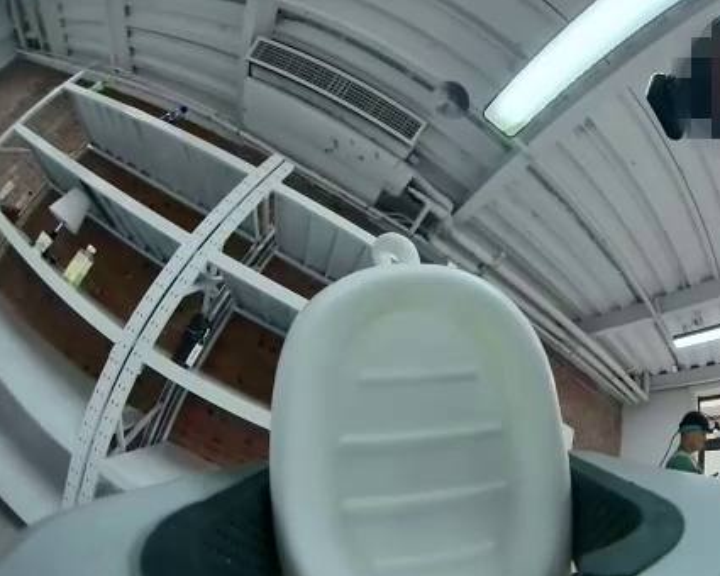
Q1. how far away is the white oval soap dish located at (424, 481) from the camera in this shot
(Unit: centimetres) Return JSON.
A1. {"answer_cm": 6.4}

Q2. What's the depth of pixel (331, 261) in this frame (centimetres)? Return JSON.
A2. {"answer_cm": 146.7}

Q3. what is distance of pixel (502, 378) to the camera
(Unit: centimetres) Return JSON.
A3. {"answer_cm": 7.5}

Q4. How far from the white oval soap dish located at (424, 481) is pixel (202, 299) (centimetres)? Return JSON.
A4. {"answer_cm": 166.7}

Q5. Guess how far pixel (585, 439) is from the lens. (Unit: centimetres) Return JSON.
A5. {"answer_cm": 183.4}

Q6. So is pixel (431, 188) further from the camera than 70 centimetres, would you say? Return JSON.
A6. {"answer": true}

